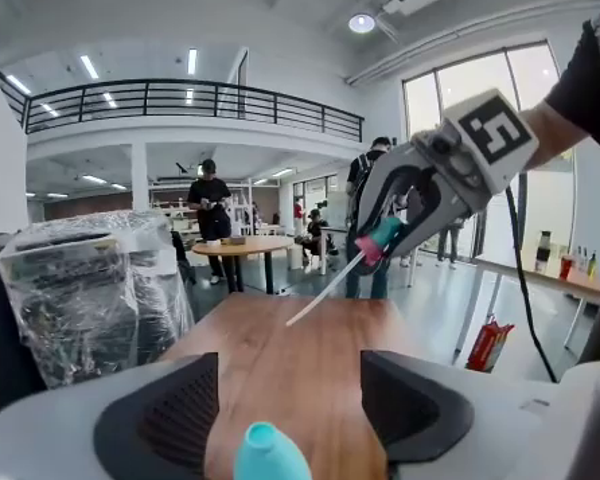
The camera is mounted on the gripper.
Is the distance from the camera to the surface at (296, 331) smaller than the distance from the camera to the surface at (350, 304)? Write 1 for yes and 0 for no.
1

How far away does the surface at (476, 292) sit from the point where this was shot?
The depth at the surface at (476, 292) is 111.5 centimetres.

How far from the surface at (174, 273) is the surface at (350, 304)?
The surface at (350, 304) and the surface at (174, 273) sit about 60.0 centimetres from each other.

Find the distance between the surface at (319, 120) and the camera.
The surface at (319, 120) lies at roughly 447.3 centimetres from the camera.

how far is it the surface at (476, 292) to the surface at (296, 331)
From the surface at (476, 292) to the surface at (296, 331) it is 137.1 centimetres.

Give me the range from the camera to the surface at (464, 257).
The surface at (464, 257) lies at roughly 348.5 centimetres from the camera.

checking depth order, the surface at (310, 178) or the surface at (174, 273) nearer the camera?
From the camera's viewpoint, the closer of the surface at (310, 178) and the surface at (174, 273) is the surface at (174, 273).

